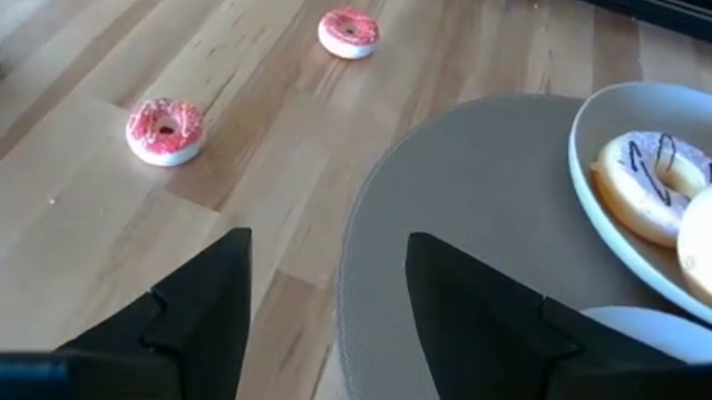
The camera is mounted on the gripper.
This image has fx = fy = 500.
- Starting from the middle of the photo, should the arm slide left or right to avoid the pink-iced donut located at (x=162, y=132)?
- right
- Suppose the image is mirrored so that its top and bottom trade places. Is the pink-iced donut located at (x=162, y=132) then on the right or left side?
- left
